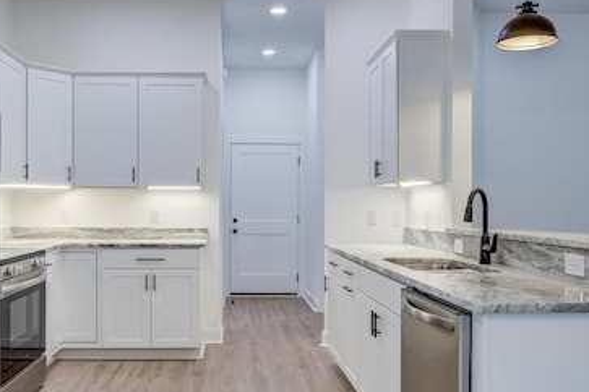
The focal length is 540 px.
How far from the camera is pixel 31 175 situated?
4.12 metres

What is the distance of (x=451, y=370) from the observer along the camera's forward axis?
186cm

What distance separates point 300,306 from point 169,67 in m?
3.42

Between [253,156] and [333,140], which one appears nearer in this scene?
[333,140]

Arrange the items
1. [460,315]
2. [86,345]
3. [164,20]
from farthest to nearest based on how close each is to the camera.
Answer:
[164,20]
[86,345]
[460,315]

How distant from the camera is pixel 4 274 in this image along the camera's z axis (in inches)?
114

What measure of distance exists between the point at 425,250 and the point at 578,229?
8.88 ft

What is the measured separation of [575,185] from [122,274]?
4.51 meters

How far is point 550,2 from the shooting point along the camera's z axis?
5627 millimetres

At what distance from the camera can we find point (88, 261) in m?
4.09

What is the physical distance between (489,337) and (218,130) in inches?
140

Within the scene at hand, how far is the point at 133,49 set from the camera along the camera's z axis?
4791mm

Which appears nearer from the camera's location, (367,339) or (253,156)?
(367,339)

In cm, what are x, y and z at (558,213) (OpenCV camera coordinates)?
(261, 18, 577)

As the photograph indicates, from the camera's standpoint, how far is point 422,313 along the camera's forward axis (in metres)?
2.10

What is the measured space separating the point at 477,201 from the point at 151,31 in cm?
316

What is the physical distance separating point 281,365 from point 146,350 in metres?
1.08

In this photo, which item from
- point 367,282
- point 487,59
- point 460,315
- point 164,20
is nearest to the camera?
point 460,315

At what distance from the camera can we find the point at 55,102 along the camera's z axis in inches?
170

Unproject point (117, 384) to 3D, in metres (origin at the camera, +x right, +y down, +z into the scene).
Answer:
(-1.23, 1.31, 3.61)

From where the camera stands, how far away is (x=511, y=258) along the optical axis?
2.79 meters

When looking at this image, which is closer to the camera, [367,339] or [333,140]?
[367,339]

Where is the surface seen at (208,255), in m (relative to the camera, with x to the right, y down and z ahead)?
(-0.78, 0.53, 4.80)
